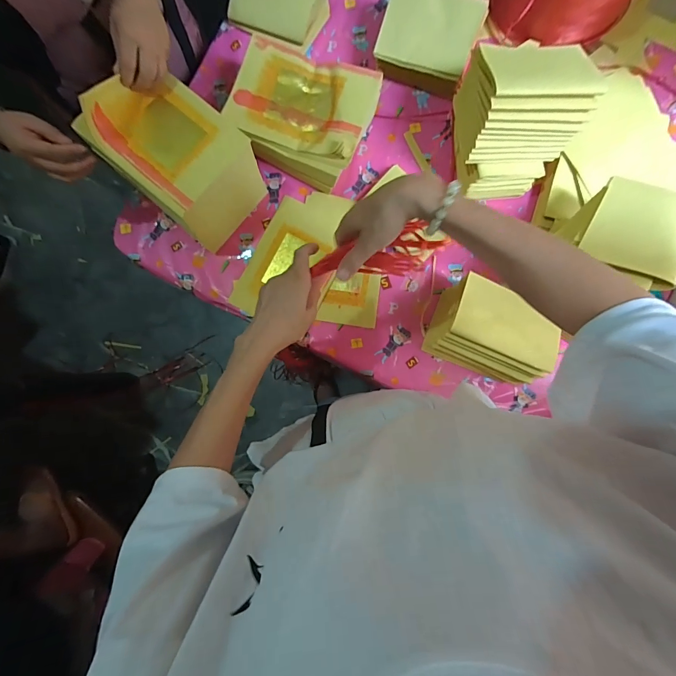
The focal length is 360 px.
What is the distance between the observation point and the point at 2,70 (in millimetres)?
601

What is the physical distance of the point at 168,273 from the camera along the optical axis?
2.230ft

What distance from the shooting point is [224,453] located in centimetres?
38.8

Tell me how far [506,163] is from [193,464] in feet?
2.081

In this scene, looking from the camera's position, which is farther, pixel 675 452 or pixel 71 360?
pixel 71 360

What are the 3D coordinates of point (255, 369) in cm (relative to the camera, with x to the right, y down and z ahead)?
(-9.2, 3.6, 39.8)

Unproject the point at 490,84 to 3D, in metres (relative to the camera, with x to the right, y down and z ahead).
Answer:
(0.211, -0.351, 0.493)

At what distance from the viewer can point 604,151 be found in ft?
2.085

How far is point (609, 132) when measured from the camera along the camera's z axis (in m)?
0.633

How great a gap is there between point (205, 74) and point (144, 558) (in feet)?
2.630

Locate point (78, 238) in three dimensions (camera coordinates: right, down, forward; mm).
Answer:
(-1020, -393, 1398)

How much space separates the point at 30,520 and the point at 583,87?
4.711 feet

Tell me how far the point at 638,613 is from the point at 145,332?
5.025ft

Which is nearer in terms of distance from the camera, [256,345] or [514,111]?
[256,345]

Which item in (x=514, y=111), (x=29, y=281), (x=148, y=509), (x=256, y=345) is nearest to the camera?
(x=148, y=509)

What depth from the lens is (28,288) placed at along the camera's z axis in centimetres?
137.1

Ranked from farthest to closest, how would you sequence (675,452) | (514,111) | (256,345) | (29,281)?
1. (29,281)
2. (514,111)
3. (256,345)
4. (675,452)

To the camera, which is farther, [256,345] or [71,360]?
[71,360]

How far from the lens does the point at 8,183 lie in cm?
140.0

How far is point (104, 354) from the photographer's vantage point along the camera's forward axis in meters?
1.394

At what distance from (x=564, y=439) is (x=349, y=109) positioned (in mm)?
556

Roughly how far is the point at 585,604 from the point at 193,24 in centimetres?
101.4

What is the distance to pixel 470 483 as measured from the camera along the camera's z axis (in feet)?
0.765
